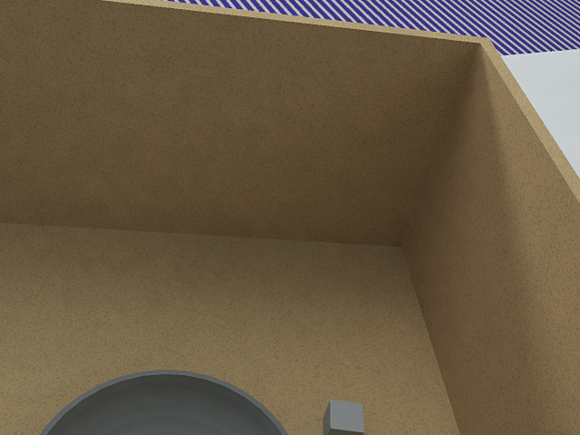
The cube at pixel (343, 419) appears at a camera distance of 0.387 m.
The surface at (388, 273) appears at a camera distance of 0.507 m.
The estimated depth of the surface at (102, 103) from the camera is 0.423 m.
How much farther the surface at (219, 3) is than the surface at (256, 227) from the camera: 2.248 m.
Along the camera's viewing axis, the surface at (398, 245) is 0.529 m out.
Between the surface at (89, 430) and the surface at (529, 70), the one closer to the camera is the surface at (89, 430).
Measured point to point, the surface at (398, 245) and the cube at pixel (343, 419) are 0.175 m apart.
